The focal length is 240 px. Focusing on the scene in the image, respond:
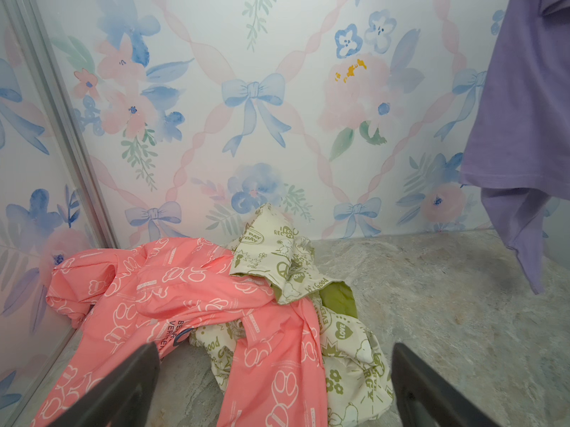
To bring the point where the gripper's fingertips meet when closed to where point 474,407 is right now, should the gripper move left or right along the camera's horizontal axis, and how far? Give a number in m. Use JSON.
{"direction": "right", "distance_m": 0.055}

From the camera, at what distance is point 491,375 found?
0.388 meters

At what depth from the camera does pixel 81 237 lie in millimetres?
535

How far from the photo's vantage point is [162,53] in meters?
0.484

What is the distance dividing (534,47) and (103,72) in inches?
29.20

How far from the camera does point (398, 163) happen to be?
67.6 centimetres

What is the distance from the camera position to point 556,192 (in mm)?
386

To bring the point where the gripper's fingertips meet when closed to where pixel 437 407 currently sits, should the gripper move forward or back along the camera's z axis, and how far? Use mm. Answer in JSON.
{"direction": "back", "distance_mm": 25}

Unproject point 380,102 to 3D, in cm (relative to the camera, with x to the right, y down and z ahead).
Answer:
(23.1, -25.2, 60.3)

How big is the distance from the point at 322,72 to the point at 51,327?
29.38 inches

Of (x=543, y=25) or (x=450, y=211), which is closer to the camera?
(x=543, y=25)

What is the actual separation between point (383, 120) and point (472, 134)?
209mm

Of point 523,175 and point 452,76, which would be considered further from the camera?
point 452,76

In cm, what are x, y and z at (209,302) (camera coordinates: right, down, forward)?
(-10.6, 11.7, 32.6)

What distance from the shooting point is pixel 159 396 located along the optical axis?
33.9cm

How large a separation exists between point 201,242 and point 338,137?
0.413 metres

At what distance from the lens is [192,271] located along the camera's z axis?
0.360 metres

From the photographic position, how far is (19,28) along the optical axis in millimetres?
402

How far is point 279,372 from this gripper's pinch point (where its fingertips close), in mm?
279

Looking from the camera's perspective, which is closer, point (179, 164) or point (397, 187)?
point (179, 164)

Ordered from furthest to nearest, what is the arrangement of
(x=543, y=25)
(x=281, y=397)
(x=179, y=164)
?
(x=179, y=164) > (x=543, y=25) > (x=281, y=397)

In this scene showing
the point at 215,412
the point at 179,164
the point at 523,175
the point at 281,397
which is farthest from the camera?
the point at 179,164

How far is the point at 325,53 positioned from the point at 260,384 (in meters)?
0.602

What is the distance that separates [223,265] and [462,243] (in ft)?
2.224

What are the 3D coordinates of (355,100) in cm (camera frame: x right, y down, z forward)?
(16.7, -25.4, 59.0)

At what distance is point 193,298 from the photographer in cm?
33.9

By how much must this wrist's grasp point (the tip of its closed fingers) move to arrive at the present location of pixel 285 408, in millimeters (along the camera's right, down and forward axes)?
(6, 172, 197)
